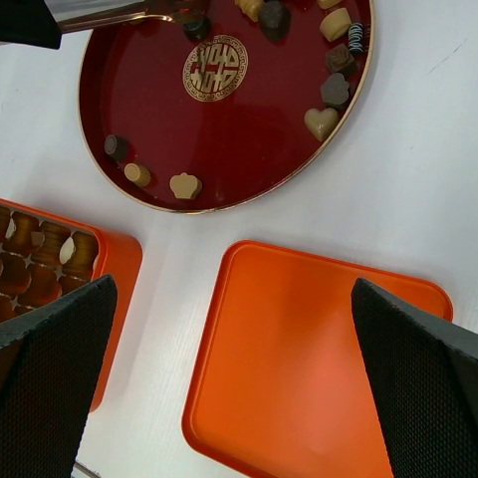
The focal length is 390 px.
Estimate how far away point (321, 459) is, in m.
0.300
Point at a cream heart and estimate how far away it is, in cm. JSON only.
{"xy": [321, 123], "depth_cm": 32.4}
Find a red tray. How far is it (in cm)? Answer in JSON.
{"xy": [243, 141], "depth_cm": 35.9}
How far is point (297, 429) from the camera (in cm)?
31.0
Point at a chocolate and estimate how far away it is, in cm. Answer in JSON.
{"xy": [274, 17], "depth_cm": 35.0}
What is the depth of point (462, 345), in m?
0.083
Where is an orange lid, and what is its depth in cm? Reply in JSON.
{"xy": [281, 405], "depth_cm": 31.7}
